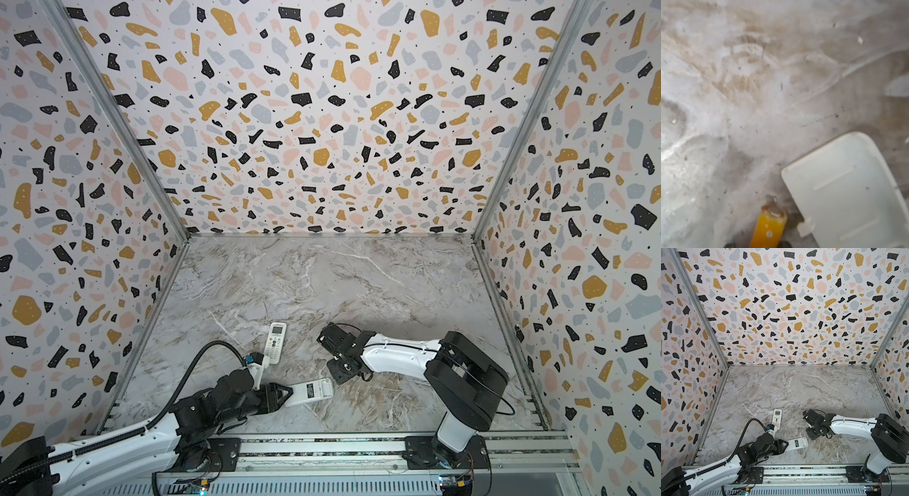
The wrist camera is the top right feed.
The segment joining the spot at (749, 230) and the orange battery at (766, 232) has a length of 1.2cm.
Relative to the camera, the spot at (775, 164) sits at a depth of 9.2cm.
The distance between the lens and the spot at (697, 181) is 8.9cm.
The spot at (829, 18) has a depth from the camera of 8.6cm.
